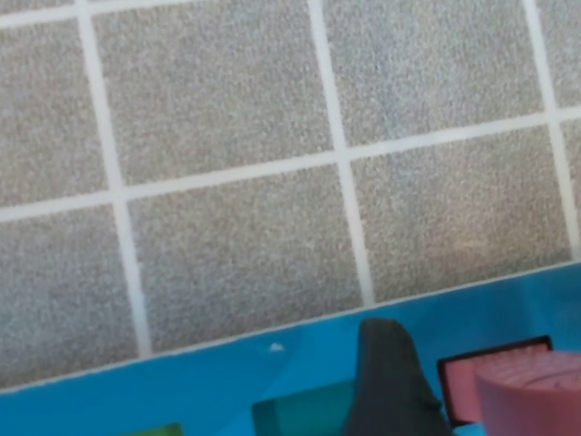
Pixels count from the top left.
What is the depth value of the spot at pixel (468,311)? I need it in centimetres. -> 13.4
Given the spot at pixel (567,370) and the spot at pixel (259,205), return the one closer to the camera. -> spot at pixel (567,370)
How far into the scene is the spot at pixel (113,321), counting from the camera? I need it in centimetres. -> 13.2
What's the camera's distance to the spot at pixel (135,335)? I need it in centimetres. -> 13.2
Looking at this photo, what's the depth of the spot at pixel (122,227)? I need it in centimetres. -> 13.3
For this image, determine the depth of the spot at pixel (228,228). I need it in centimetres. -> 13.6
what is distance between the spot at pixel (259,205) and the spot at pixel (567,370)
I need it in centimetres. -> 6.5
